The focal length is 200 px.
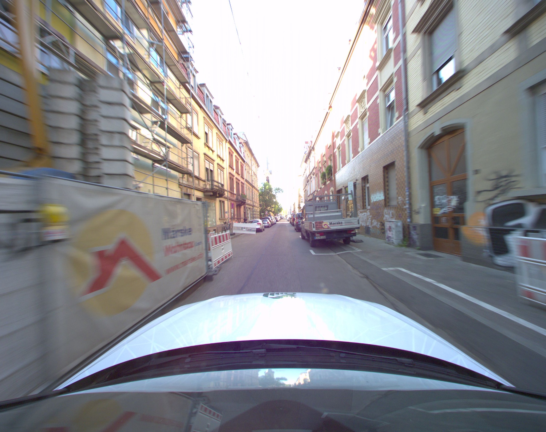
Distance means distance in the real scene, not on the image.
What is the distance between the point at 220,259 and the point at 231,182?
21819 millimetres

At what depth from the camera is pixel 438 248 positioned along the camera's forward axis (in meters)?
7.12

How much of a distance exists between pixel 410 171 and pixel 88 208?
371 inches

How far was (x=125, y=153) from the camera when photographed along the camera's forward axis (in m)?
4.21

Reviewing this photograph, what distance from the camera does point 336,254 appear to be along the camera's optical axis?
7.84 m

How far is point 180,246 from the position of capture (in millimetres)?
3964

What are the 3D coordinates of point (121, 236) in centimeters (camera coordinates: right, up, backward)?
(-195, -27, -256)

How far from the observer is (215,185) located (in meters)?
17.9

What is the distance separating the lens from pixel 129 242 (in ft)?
8.83

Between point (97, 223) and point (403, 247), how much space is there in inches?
357

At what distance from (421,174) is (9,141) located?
36.0 ft

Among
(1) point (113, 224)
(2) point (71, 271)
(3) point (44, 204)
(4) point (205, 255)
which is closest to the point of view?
(3) point (44, 204)

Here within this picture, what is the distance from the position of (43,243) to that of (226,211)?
22.7 meters

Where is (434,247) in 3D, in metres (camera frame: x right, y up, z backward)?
(5.63, -1.16, -7.32)

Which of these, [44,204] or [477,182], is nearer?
[44,204]

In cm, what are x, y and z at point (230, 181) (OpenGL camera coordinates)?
(-614, 441, -2731)

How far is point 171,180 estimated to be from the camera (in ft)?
35.5

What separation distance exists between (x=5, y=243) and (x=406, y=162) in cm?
1000

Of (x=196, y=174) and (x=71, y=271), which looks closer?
(x=71, y=271)

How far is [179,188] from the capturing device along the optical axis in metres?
13.6

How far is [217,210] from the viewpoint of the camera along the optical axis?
21060 millimetres

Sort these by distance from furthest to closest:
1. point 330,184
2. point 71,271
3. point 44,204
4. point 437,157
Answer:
point 330,184
point 437,157
point 71,271
point 44,204

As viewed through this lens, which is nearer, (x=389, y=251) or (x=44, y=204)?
(x=44, y=204)
